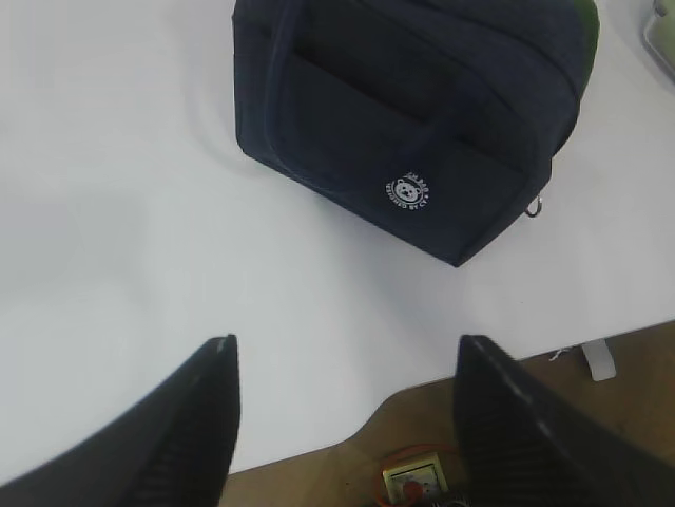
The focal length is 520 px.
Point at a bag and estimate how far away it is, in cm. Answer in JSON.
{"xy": [410, 117], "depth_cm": 34.0}
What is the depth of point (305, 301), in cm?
41.4
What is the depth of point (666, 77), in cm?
51.0
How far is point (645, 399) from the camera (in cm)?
104.2
